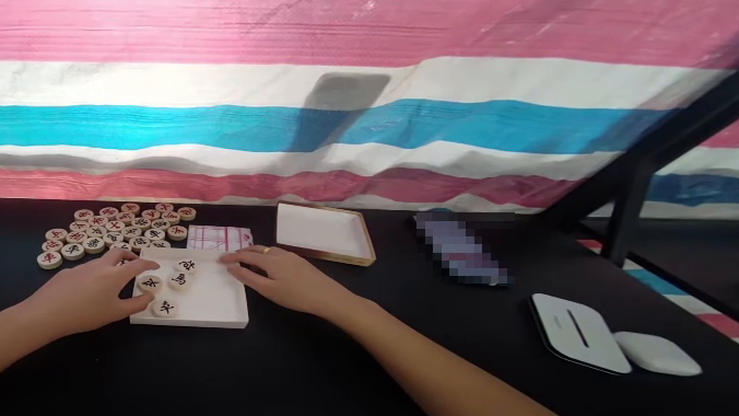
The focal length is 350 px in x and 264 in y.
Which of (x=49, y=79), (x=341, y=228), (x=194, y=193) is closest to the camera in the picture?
(x=49, y=79)

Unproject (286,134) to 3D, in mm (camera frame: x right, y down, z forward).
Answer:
(-84, -113, 418)

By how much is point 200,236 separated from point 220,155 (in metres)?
0.143

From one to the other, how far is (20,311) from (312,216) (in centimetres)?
42.5

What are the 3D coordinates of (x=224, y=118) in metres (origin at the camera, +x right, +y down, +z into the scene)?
(-0.143, -0.136, 0.376)

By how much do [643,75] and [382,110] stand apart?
25.0 cm

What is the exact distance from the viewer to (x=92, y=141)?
0.330 m

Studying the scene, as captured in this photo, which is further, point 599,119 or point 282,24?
point 599,119

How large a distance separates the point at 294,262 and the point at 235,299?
83 mm

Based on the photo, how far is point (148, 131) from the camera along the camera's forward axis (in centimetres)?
34.8

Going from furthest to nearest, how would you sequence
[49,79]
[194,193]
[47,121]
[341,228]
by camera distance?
[341,228]
[194,193]
[47,121]
[49,79]

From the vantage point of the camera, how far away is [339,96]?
0.401 meters

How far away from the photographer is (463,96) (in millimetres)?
508

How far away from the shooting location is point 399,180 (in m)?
0.623

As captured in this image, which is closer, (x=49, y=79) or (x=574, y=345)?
(x=49, y=79)

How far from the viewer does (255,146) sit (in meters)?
0.425

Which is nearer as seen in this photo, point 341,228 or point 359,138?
point 359,138

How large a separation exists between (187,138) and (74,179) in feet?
0.596

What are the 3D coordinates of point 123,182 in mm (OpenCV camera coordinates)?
(-319, -55, 416)

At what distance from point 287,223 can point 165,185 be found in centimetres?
19.3

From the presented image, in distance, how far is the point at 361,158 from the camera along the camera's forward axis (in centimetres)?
53.3

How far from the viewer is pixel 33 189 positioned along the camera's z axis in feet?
1.152

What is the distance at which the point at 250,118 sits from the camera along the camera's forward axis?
0.387 m
